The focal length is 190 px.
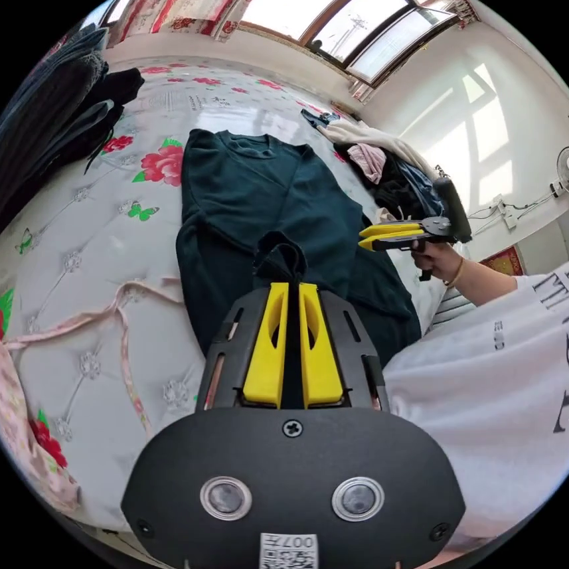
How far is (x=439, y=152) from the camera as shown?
116.4 cm

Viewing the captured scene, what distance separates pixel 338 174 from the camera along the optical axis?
0.58 metres

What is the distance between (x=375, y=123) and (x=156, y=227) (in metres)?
2.59

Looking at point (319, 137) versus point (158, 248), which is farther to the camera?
point (319, 137)

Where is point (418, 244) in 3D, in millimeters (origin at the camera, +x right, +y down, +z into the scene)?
(219, -66, 253)

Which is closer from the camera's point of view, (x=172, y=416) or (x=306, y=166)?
(x=172, y=416)

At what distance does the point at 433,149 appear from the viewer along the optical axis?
3.946ft

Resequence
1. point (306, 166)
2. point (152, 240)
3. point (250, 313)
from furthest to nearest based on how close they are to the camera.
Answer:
point (306, 166)
point (152, 240)
point (250, 313)

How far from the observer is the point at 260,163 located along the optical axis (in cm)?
39.8

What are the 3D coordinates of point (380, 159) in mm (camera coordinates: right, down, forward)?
(387, -515, 600)

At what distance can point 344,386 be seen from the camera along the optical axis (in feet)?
0.21

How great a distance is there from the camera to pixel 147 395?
6.52 inches

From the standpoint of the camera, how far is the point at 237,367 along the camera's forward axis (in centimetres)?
7.0

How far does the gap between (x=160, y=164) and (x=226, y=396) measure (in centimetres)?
42.9

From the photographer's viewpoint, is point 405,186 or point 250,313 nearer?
point 250,313

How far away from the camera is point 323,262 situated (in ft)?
1.15

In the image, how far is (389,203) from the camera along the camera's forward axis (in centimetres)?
61.0

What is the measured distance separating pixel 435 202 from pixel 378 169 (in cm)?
36.2

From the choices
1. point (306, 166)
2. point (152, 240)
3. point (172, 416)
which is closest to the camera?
point (172, 416)

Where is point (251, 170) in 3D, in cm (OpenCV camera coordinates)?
(-7.8, -25.5, 37.1)

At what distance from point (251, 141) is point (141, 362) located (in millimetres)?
552

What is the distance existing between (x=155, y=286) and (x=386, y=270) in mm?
490

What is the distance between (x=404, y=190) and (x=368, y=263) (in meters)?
0.51
